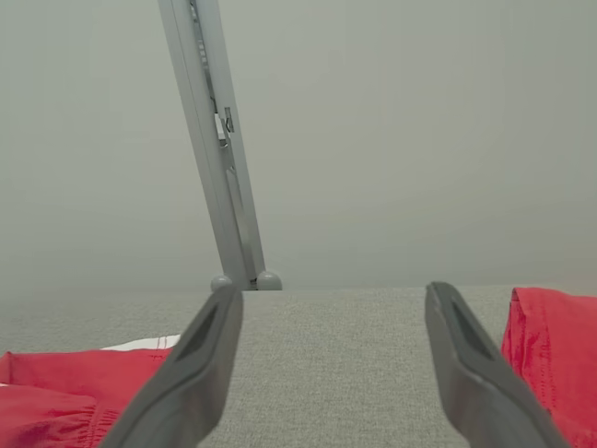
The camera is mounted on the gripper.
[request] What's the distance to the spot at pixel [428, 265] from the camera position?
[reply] 67.5 cm
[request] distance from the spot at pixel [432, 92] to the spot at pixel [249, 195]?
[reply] 29.9 cm
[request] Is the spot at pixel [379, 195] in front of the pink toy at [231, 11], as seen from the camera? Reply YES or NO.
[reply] I can't tell, because I don't see any pink toy.
